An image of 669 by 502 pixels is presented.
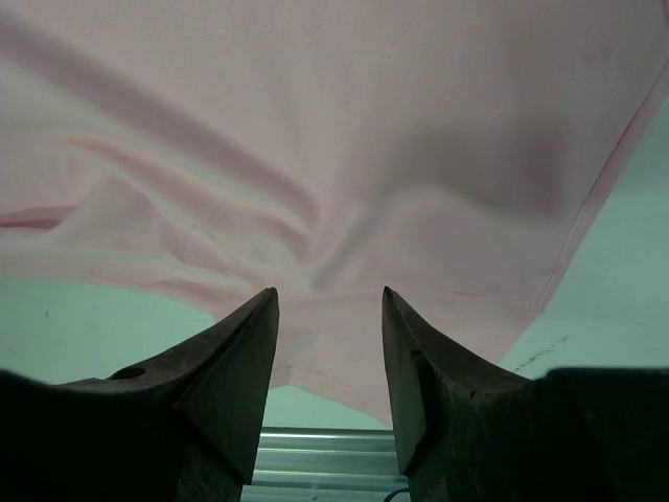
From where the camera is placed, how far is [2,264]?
256 millimetres

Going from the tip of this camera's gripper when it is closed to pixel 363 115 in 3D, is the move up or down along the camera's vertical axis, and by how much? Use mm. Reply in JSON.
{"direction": "up", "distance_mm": 79}

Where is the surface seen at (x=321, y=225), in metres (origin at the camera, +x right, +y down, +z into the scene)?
(-0.011, -0.012, 0.216)

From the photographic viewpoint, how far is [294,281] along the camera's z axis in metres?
0.236

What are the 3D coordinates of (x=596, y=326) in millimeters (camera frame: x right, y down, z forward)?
(140, 43, 226)

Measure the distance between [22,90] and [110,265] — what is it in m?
0.101

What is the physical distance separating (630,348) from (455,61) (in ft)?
0.616

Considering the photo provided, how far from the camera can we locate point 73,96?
0.649 feet

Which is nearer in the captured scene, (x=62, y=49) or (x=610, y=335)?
(x=62, y=49)

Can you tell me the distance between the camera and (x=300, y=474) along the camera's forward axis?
32.5 cm

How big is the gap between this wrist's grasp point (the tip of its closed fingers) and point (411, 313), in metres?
0.042

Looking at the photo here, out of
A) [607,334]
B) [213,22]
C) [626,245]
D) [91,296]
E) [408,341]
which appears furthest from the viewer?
[91,296]

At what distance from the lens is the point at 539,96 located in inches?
6.78

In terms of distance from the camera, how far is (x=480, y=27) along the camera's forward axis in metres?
0.163

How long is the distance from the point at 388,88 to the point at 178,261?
152 mm

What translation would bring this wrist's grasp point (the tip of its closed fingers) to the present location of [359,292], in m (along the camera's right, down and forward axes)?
(0.014, 0.006, 0.085)

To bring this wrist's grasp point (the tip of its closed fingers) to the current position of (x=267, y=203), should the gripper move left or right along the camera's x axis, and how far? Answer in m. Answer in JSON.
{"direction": "left", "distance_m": 0.034}

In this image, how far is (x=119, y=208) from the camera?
0.226m

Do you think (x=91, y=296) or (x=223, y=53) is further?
(x=91, y=296)

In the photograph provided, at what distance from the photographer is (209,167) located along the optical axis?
0.208 meters

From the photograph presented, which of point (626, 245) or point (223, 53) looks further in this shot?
point (626, 245)

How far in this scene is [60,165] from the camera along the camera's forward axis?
0.217 meters

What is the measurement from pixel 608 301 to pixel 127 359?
1.007 ft

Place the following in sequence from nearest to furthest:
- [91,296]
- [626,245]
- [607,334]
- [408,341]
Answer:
[408,341], [626,245], [607,334], [91,296]

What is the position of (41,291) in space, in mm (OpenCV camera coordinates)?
(-197, 28, 265)

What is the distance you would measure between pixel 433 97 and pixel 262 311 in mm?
119

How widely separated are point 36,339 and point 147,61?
0.224 meters
